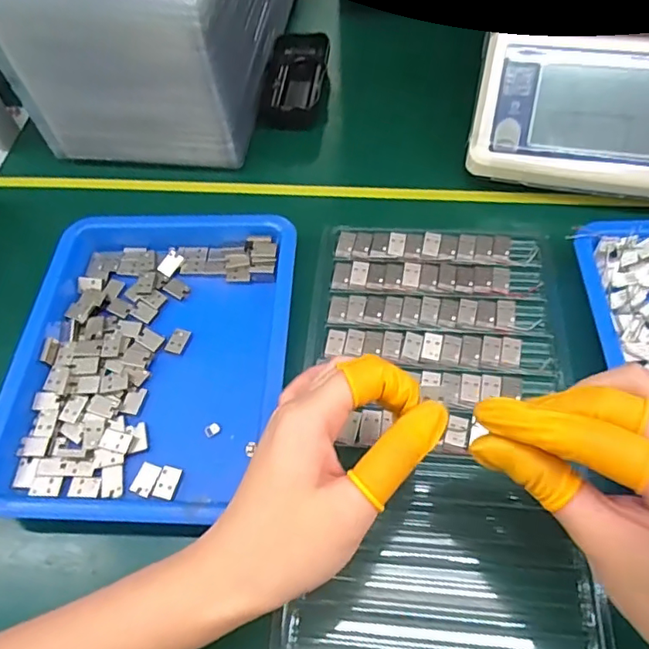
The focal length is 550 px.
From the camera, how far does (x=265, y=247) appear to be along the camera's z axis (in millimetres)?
397

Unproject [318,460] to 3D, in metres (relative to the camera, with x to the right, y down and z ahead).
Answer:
(-0.002, 0.054, 0.220)

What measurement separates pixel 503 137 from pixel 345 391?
26.8 centimetres

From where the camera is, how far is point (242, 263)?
15.56 inches

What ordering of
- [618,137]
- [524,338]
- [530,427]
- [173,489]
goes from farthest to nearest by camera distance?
[618,137]
[524,338]
[173,489]
[530,427]

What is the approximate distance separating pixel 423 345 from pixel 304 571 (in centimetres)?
17.9

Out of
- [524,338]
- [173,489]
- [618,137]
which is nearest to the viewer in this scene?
[173,489]

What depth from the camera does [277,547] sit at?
0.211 m

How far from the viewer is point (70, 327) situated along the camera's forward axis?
14.71 inches

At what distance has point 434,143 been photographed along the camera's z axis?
1.809 ft

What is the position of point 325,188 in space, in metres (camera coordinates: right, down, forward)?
(0.001, -0.106, 0.430)

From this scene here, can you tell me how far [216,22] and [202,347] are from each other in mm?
220

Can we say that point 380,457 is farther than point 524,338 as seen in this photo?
No

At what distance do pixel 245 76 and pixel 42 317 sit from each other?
9.39 inches

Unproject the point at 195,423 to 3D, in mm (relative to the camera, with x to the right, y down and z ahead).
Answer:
(-80, 62, 341)

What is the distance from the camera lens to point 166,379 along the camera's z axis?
1.171 feet

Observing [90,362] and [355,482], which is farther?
[90,362]

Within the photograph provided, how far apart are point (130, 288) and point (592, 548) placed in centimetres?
32.2

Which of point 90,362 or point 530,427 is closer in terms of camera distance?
point 530,427

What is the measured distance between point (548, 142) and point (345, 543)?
1.062 ft

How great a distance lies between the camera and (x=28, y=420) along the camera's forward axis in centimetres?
34.0

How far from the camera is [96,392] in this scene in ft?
1.142

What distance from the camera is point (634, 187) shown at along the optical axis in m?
0.392
